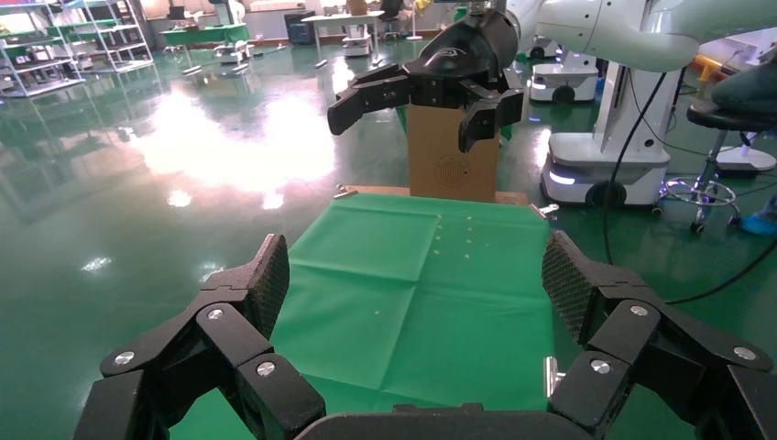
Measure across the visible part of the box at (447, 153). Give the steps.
Real span ≈ 36.5 cm
Opposite edges: (408, 150), (497, 157)
Span in pixels = √((497 − 408)² + (157 − 150)²) = 89 px
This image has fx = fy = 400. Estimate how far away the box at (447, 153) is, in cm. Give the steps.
Distance from the camera = focal length × real span / span in pixels = 400 × 36.5 / 89 = 164.0 cm
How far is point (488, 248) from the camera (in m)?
0.903
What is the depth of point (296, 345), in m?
0.692
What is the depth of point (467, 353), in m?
0.672
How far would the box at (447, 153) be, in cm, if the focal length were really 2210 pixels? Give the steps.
Distance from the camera = focal length × real span / span in pixels = 2210 × 36.5 / 89 = 906.3 cm
